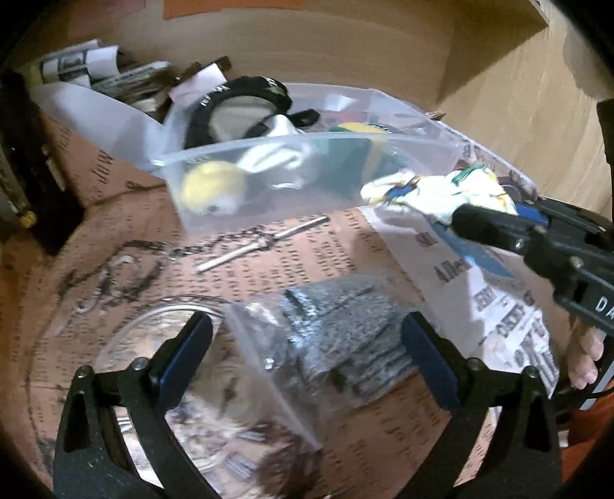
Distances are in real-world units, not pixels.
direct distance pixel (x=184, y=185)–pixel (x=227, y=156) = 3.2 cm
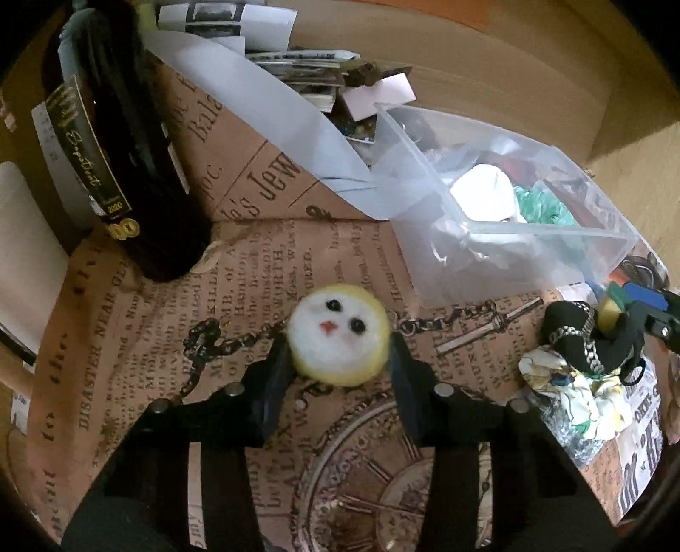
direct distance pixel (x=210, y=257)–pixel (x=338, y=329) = 11.6 cm
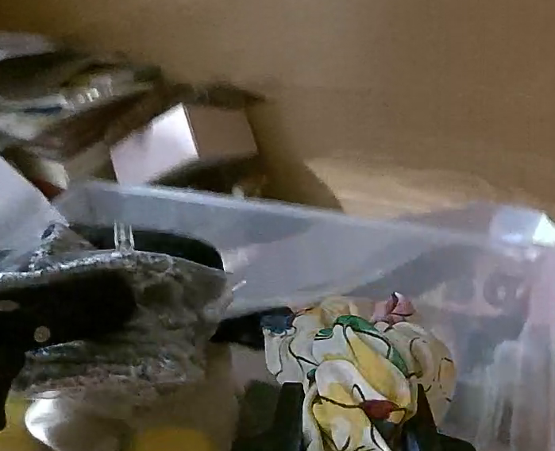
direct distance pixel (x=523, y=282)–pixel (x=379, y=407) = 12.8 cm
